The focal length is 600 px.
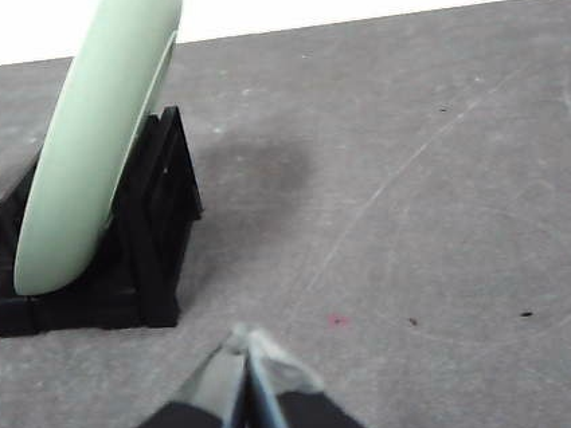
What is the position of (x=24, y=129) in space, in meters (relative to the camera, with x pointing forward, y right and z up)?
(0.583, -0.255, 0.083)

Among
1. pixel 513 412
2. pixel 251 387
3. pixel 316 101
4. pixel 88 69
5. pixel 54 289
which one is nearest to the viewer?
pixel 251 387

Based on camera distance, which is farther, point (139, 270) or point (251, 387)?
point (139, 270)

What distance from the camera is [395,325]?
30.1 centimetres

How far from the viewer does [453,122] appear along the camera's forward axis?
1.566 ft

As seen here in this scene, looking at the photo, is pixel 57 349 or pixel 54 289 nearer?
pixel 54 289

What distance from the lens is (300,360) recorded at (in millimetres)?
289

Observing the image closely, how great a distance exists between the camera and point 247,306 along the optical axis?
326mm

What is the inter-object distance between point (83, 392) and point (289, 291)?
4.64 inches

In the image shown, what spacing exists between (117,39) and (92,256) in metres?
0.108

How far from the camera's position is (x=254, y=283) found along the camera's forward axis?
34.1 centimetres

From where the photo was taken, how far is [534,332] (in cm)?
28.8

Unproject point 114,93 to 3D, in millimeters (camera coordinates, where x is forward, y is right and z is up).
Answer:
(239, -68, 48)

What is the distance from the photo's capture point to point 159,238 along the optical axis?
12.11 inches

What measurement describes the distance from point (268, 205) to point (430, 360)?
16.7 centimetres

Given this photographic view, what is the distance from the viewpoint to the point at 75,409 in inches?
10.92

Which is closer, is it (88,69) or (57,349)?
(88,69)

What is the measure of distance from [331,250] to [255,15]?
46.8cm

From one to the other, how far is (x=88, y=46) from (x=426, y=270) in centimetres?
20.7

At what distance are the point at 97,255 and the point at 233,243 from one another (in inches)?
3.57

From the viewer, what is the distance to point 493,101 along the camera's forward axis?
19.75 inches

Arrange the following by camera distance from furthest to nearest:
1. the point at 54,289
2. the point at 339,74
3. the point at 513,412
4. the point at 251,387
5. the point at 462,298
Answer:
the point at 339,74 → the point at 462,298 → the point at 54,289 → the point at 513,412 → the point at 251,387

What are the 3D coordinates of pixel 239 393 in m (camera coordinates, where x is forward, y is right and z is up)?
(0.107, -0.008, -0.032)
